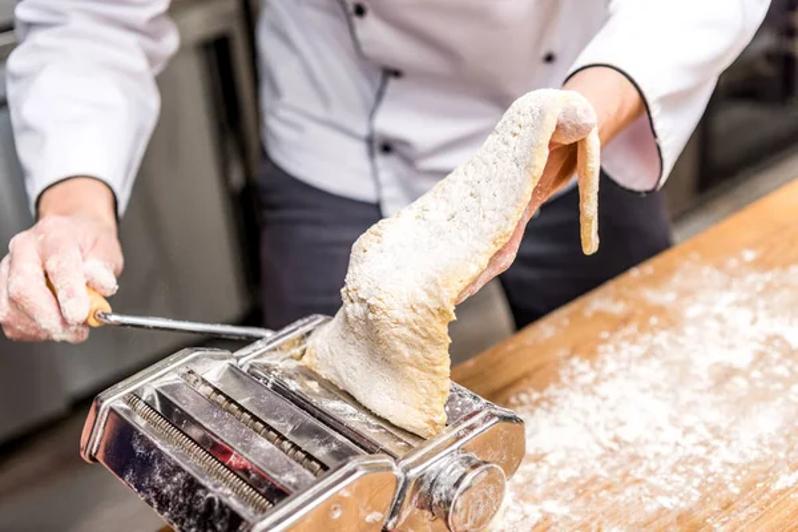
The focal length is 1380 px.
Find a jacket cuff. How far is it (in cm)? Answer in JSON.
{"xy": [635, 144], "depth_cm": 111.3}
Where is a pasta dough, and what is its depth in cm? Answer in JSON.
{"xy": [446, 262], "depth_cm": 89.5}
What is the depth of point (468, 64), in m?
1.219
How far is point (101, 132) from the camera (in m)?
1.148
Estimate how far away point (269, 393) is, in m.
0.927
